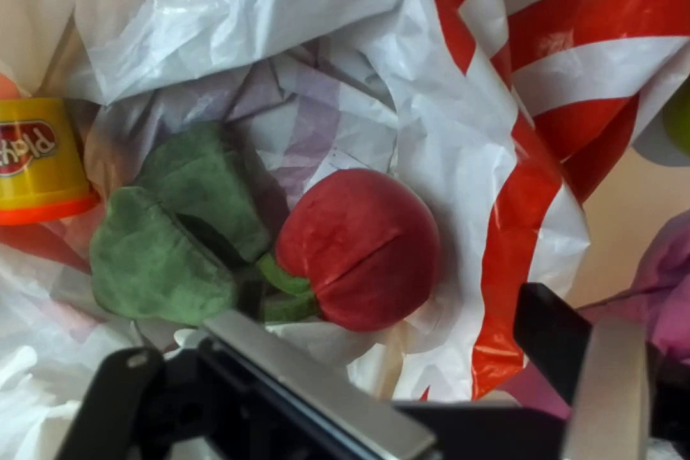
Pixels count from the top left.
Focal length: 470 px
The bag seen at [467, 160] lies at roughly 21.1 centimetres from the camera.
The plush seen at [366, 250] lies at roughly 20.5 centimetres from the camera.
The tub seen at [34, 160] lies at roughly 21.6 centimetres from the camera.
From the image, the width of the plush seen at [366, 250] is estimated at 6.6 centimetres.
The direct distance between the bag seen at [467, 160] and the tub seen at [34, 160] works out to 19.8 centimetres.
